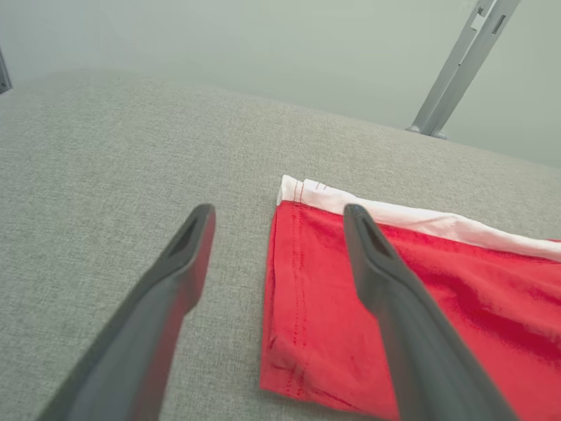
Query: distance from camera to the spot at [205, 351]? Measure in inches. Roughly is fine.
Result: approx. 7 inches
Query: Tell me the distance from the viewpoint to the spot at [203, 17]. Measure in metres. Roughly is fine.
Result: approx. 0.62 metres
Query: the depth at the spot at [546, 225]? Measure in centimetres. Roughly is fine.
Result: approx. 32 centimetres
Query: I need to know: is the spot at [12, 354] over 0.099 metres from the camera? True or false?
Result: true
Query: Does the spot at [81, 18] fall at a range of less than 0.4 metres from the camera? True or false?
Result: false
